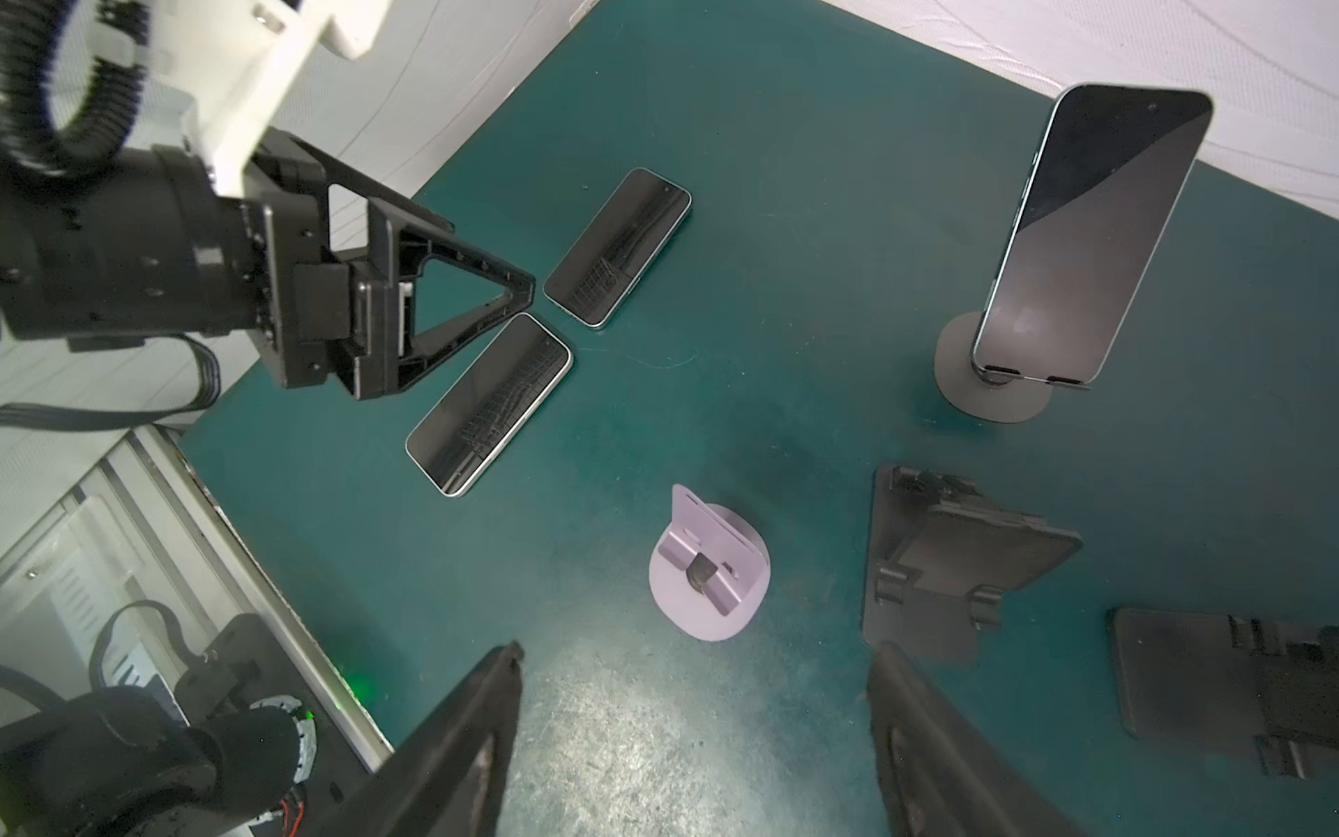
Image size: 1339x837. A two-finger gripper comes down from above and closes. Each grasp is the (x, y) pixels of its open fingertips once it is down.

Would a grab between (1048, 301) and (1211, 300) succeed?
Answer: No

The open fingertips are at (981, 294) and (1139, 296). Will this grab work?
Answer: Yes

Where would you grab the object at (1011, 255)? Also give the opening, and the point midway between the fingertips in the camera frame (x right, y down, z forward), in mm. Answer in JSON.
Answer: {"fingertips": [[993, 228], [1163, 259]], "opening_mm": 87, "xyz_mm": [216, -85, 266]}

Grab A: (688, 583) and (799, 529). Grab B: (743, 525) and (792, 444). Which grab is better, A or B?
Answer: A

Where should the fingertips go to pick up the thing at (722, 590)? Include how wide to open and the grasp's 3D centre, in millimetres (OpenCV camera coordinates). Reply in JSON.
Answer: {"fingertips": [[700, 557], [739, 506]], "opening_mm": 32, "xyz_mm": [14, 64, 249]}

